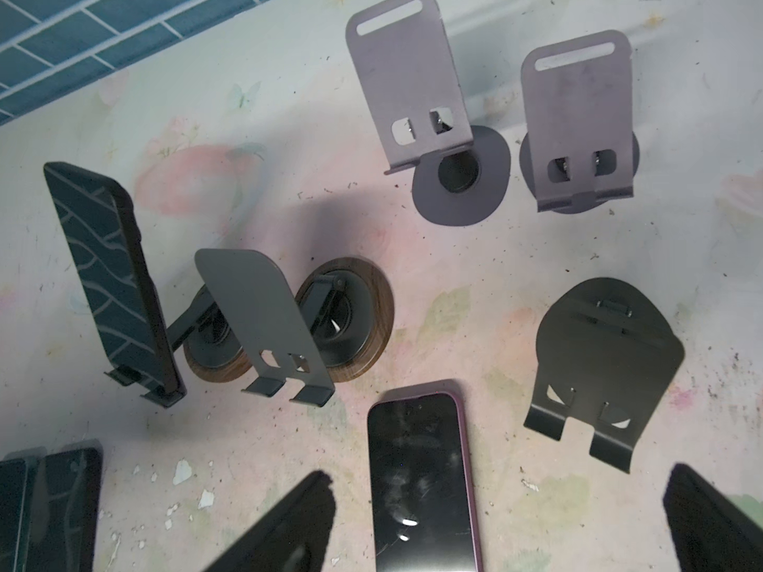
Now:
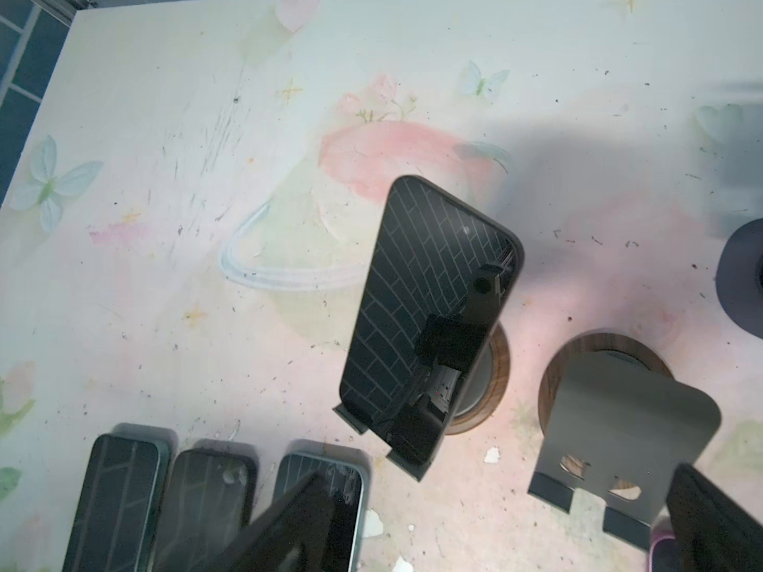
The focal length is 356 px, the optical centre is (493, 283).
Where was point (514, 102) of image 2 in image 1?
[267, 104]
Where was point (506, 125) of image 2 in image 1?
[262, 124]
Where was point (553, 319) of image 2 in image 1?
[300, 263]
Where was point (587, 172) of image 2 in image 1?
[319, 139]
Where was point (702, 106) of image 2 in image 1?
hidden
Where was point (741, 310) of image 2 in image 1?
[431, 208]
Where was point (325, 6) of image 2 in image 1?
[133, 77]
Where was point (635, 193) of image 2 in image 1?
[353, 143]
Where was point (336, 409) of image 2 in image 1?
[110, 374]
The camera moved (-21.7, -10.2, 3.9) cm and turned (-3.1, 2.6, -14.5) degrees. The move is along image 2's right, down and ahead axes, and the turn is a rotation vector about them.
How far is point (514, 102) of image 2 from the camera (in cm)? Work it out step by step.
Match in image 1: (267, 104)
Lens distortion: small, but non-square pixels can throw off triangulation
Depth ≈ 31.1 cm
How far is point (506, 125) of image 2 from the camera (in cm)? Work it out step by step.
Match in image 1: (262, 124)
Lens distortion: small, but non-square pixels can throw off triangulation
Depth ≈ 30.7 cm
